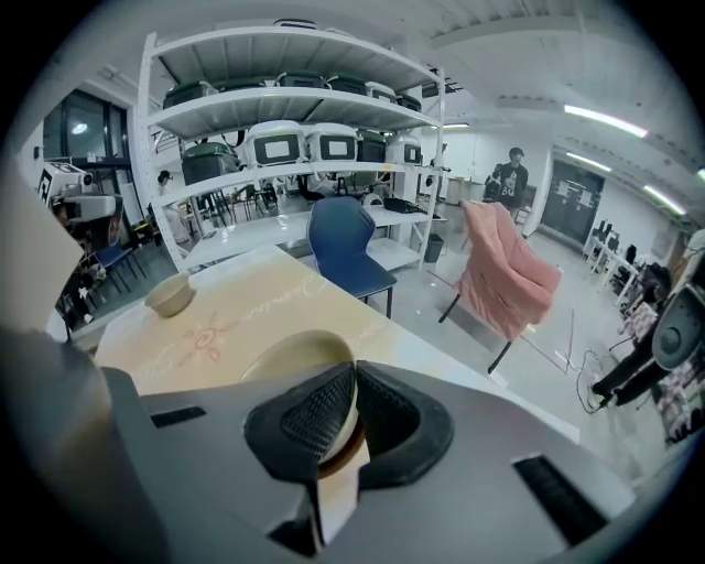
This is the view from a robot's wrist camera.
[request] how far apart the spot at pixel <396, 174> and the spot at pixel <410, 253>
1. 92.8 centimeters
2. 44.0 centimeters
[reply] 1
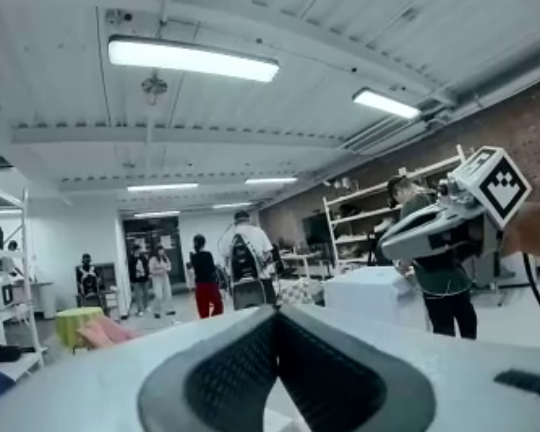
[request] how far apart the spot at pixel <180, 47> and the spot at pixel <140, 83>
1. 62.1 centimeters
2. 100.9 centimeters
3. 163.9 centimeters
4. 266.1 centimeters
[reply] 2
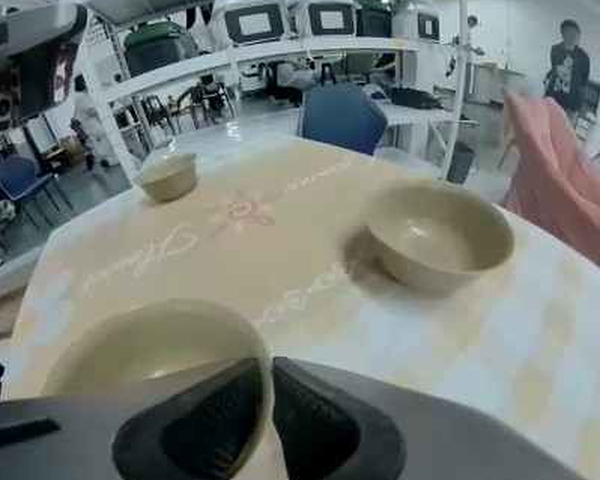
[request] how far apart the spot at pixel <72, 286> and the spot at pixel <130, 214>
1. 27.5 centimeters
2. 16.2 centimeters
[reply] 2
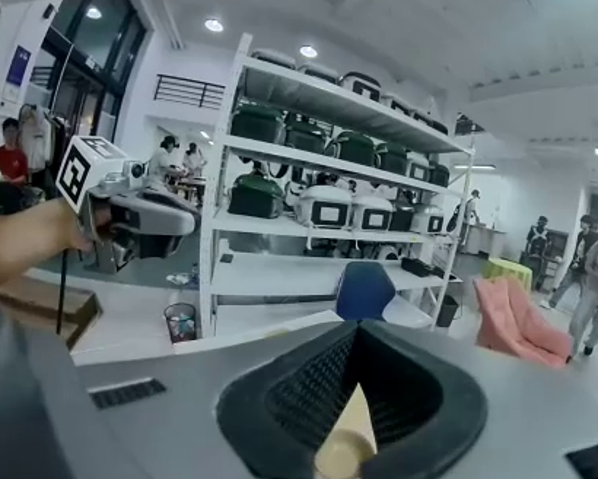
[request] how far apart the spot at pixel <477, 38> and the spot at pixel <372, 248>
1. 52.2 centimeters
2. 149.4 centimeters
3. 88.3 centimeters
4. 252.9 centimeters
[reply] 4
